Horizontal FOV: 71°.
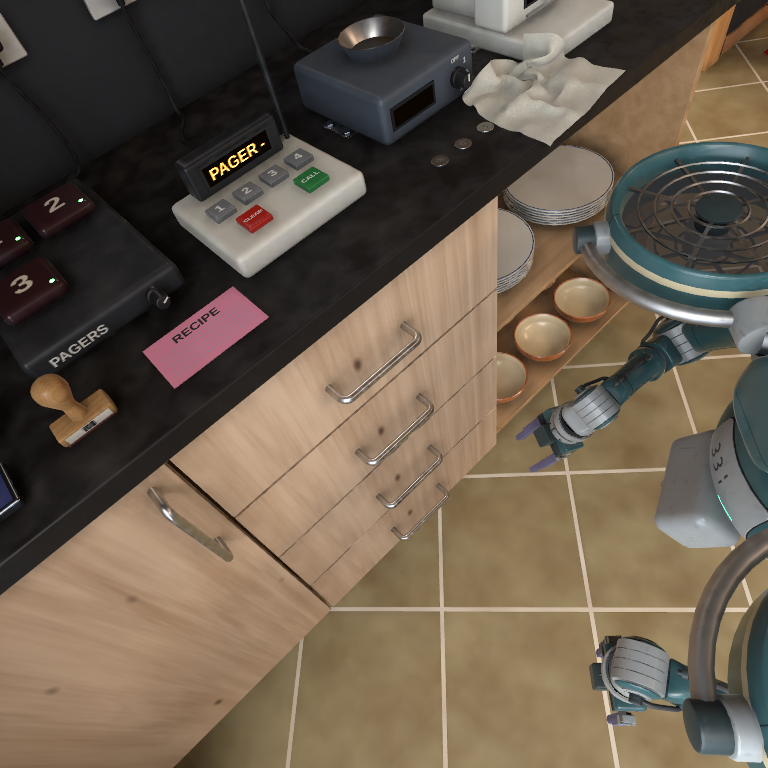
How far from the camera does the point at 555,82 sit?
0.760 m

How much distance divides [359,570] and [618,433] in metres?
0.765

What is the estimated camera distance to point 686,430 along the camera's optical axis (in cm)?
139.0

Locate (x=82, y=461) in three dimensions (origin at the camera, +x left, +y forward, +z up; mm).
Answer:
(301, 537, -77)

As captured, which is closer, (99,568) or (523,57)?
(99,568)

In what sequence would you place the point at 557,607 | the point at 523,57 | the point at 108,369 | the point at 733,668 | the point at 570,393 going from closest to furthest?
the point at 733,668 → the point at 108,369 → the point at 523,57 → the point at 557,607 → the point at 570,393

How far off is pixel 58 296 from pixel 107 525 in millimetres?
269

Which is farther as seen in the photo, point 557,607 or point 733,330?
point 557,607

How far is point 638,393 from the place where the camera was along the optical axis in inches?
57.93

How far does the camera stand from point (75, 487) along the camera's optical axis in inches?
20.51

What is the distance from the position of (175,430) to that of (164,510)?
9.8 centimetres

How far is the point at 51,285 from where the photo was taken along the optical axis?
0.615 meters

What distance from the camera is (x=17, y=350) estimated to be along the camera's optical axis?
0.592 metres

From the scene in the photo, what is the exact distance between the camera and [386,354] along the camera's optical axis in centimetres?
77.1

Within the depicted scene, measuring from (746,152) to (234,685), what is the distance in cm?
120.6

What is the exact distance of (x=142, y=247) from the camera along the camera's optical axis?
0.659 meters

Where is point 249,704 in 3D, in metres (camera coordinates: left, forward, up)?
(0.301, 1.204, -0.717)

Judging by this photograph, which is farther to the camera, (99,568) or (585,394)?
(585,394)

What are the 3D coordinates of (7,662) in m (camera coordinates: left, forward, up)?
(0.413, 0.590, -0.305)

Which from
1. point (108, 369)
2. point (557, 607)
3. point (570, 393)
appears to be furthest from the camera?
point (570, 393)

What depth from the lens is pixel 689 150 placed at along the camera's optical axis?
2.204 ft

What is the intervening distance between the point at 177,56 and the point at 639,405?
1316 mm

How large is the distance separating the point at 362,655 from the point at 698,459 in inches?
34.46
